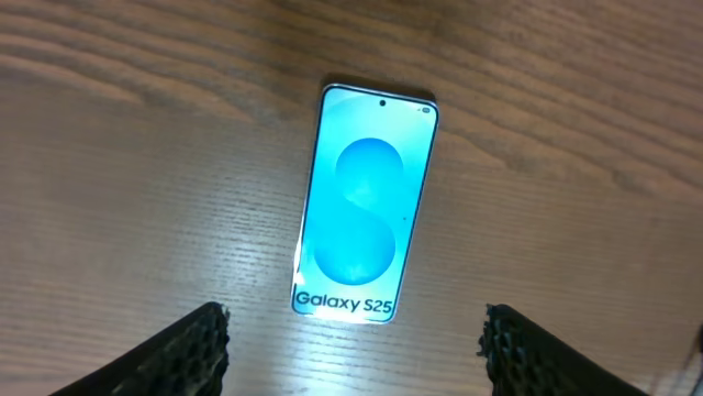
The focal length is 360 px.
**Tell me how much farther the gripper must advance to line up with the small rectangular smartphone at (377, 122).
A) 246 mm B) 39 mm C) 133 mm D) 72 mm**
C

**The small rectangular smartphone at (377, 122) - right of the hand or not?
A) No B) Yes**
B

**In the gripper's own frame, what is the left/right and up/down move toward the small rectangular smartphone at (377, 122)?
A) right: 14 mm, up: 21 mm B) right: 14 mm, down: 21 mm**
A

